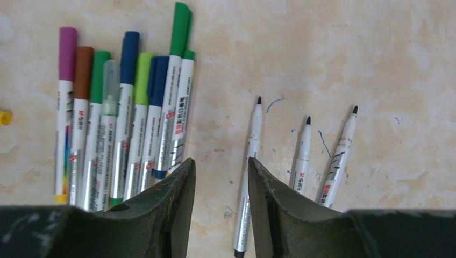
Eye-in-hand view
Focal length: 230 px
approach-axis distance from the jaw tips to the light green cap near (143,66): 8 cm
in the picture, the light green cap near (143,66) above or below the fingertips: Above
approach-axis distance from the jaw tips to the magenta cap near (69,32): 10 cm
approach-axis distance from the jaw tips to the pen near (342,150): 3 cm
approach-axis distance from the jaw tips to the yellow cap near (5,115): 5 cm
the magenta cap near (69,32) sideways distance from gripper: Left: 12 cm
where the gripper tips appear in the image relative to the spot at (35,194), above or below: Above
